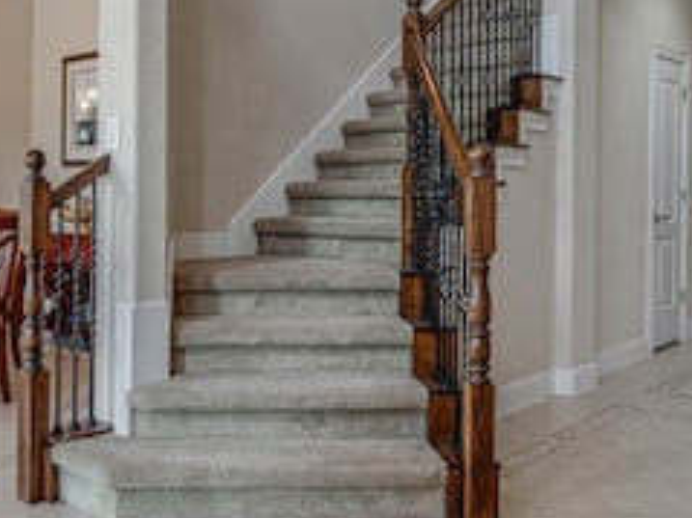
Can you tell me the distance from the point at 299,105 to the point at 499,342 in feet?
5.29

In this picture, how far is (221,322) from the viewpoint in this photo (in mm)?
3589

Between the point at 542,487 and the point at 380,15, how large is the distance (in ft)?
9.49

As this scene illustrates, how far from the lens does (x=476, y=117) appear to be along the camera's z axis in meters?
4.85

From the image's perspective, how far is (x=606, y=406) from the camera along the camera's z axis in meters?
4.93

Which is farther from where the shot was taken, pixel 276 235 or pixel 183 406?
pixel 276 235

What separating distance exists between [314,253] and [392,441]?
1.28 meters

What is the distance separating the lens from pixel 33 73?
6799mm

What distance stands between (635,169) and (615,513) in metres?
3.34

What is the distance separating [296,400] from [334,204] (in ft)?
4.67

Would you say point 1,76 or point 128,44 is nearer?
point 128,44

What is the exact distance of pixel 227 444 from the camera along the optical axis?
3.22m

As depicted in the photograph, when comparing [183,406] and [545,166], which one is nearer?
[183,406]

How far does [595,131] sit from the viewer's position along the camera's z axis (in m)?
5.28

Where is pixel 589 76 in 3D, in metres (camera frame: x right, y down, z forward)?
(1.33, -1.04, 5.14)

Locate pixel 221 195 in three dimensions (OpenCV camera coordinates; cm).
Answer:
(-64, -32, 432)

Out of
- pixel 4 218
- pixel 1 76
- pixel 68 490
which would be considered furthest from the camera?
pixel 1 76

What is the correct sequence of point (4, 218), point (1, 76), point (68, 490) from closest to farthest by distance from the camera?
point (68, 490) → point (4, 218) → point (1, 76)

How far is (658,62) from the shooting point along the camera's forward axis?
660 centimetres

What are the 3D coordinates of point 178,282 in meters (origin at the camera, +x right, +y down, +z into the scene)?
(-0.73, 0.10, 3.71)

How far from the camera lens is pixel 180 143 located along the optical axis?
13.3ft

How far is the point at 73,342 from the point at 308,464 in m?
1.04

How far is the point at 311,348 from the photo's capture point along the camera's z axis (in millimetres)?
3599
